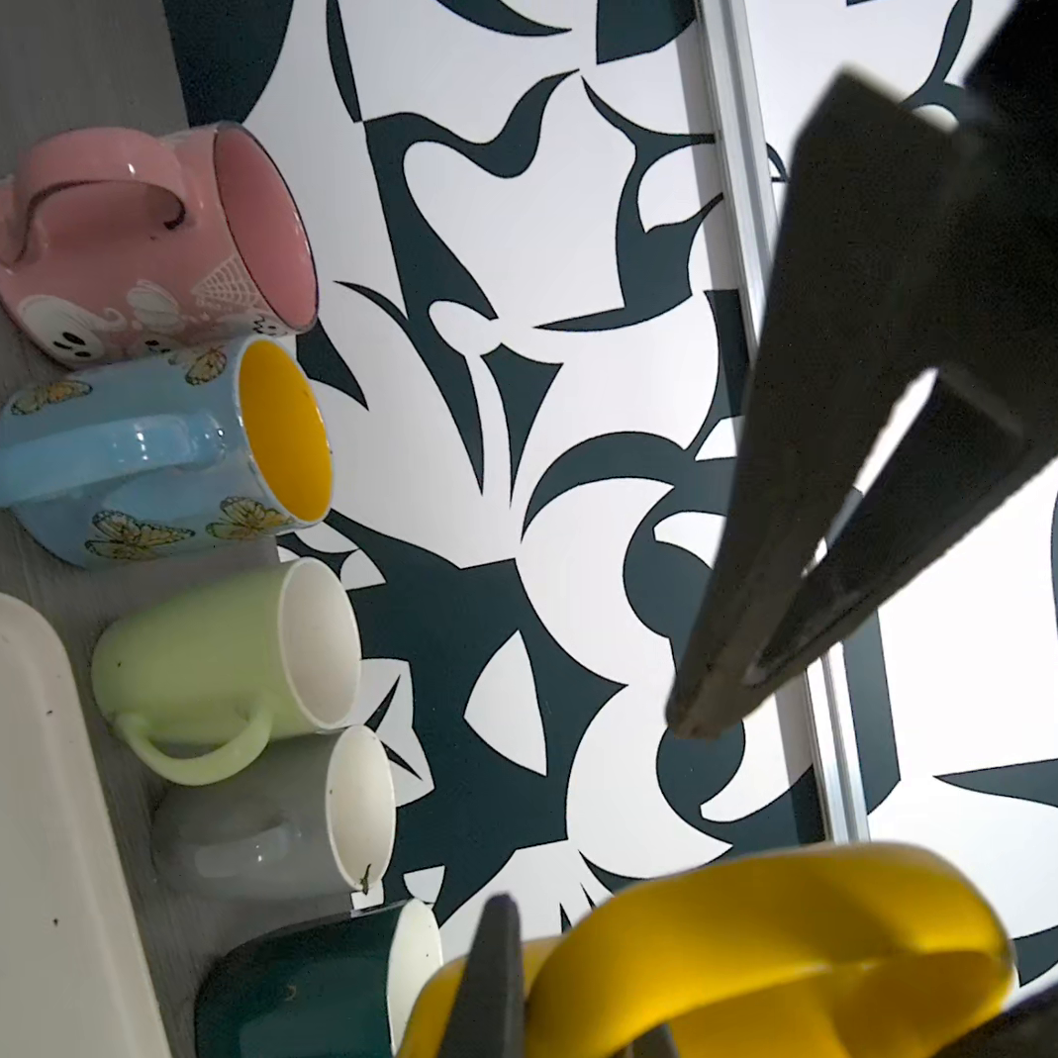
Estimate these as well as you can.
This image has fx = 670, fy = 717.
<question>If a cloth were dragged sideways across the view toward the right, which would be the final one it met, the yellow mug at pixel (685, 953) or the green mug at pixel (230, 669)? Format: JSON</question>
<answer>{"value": "the yellow mug"}</answer>
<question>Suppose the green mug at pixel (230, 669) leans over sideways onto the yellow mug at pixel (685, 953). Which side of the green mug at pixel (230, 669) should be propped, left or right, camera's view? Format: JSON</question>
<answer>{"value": "right"}</answer>
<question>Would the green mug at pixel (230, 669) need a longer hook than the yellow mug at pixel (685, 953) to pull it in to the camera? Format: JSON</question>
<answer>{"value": "yes"}</answer>
